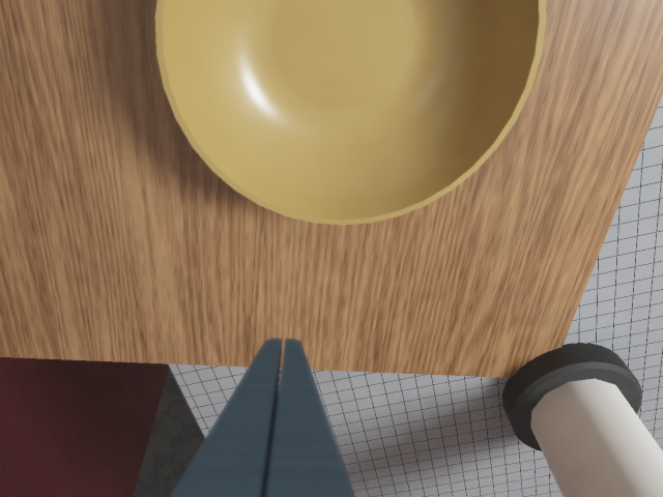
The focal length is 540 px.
Along the camera's viewing axis, the bowl @ x=347, y=95 is 282 millimeters out.
Along the camera's viewing axis, the surface at x=186, y=410 is 1658 millimeters out.
Along the camera's viewing axis, the surface at x=548, y=427 is 364 millimeters out.
Along the camera's viewing axis, the surface at x=10, y=86 is 272 millimeters out.
Along the camera's viewing axis, the surface at x=214, y=262 is 332 millimeters out.
